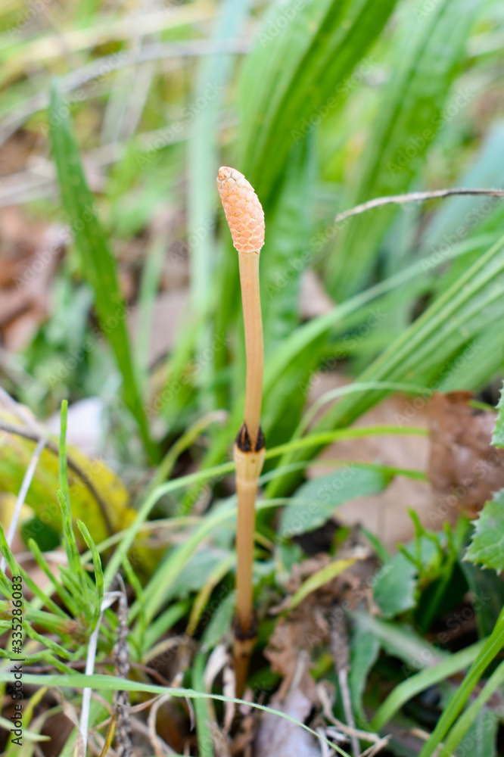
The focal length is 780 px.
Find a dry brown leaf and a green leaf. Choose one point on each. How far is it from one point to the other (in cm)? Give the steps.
Dry brown leaf: pixel (386, 454), depth ≈ 26.5 cm
Green leaf: pixel (94, 253), depth ≈ 24.5 cm
Difference across the image ≈ 11.6 cm
Depth difference = 26.5 - 24.5 = 2.0 cm
Total distance = √(difference across the image² + depth difference²) = √(11.6² + 2.0²) = 11.8 cm
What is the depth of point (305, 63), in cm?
24.5
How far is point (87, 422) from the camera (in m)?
0.28
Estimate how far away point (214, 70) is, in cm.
33.8
